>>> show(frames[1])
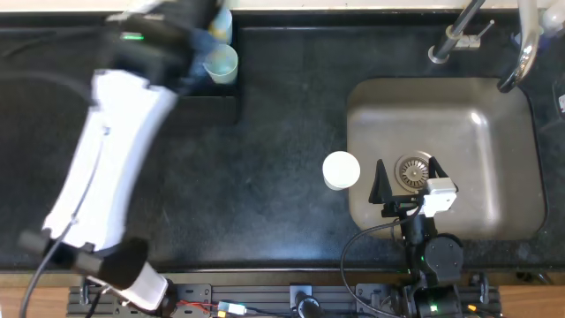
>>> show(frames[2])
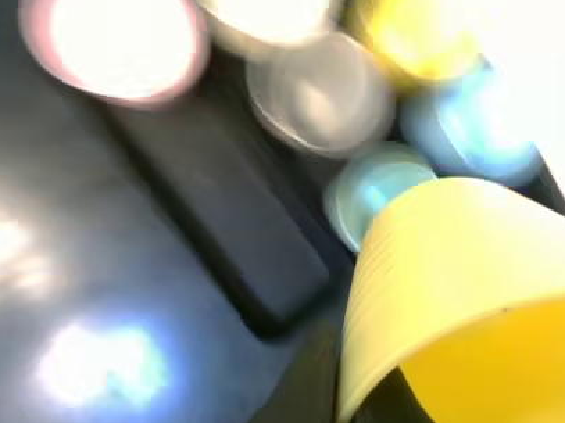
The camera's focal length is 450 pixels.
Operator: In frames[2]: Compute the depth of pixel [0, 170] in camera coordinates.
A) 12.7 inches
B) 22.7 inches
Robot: A)
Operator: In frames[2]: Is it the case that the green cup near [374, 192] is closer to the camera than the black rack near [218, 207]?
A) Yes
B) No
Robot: A)
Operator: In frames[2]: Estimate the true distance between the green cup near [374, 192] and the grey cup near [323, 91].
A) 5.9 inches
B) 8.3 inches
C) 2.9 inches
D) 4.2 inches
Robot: C)
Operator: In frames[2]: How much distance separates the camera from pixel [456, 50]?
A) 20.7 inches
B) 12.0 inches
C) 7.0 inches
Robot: B)
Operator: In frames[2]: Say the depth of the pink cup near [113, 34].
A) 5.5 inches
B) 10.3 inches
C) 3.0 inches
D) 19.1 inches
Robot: B)
